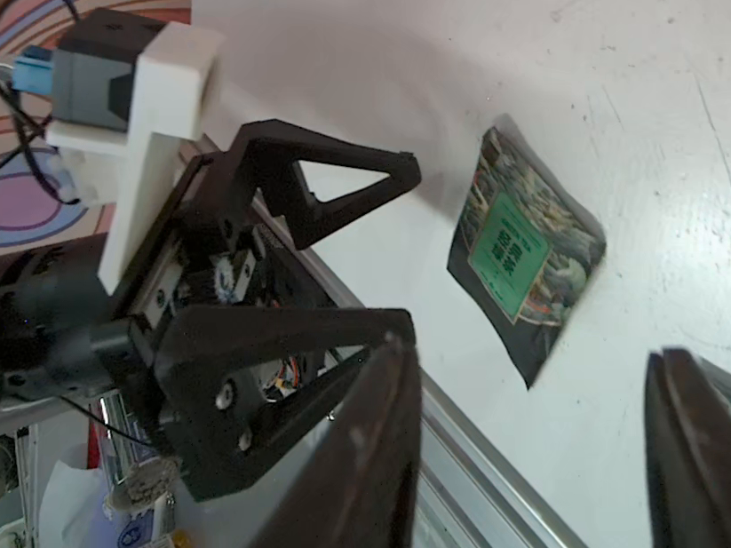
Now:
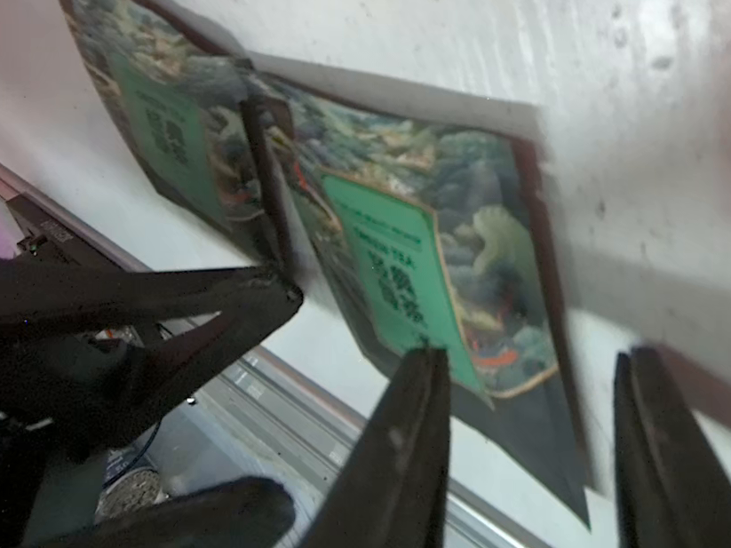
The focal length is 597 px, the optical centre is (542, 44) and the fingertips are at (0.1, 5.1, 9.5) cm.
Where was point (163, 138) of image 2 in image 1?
[503, 250]
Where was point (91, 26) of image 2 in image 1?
[502, 175]
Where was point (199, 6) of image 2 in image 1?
[582, 200]
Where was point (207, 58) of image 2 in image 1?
[583, 232]
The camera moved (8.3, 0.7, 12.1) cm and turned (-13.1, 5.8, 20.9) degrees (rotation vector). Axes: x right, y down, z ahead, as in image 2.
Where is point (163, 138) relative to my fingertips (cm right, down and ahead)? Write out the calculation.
Match in image 1: (503, 250)
Lens distortion: small
Without the rotation = (503, 250) rotated by (13.1, -5.8, -20.9) degrees = (495, 121)
Parallax in x = 495 - 163 = 332 px
Pixels from centre = 495 - 542 = -47 px
Depth = (focal length * move right - pixels from centre * move ahead) / parallax = (597 * 8.3 - (-47) * 12.1) / 332 = (4955.1 - (-568.7)) / 332 = 5523.8 / 332 = 16.6 cm
Right of the camera ≈ -10.5 cm
Down from the camera ≈ 2.4 cm
Offset = (right, down, depth) - fingertips = (-10.5, 2.4, 16.6) - (0.1, 5.1, 9.5) = (-10.6, -2.7, 7.1) cm
Between the fingers? no
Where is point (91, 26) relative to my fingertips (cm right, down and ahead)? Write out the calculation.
Match in image 1: (502, 175)
Lens distortion: small
Without the rotation = (502, 175) rotated by (13.1, -5.8, -20.9) degrees = (468, 56)
Parallax in x = 468 - 91 = 377 px
Pixels from centre = 468 - 542 = -74 px
Depth = (focal length * move right - pixels from centre * move ahead) / parallax = (597 * 8.3 - (-74) * 12.1) / 377 = (4955.1 - (-895.4)) / 377 = 5850.5 / 377 = 15.5 cm
Right of the camera = (x - centre x) * depth / focal length = (91 - 542) * 15.5 / 597 = -11.7 cm
Down from the camera = (y - centre y) * depth / focal length = (26 - 44) * 15.5 / 597 = -0.5 cm
Offset = (right, down, depth) - fingertips = (-11.7, -0.5, 15.5) - (0.1, 5.1, 9.5) = (-11.8, -5.6, 6.0) cm
Between the fingers? no
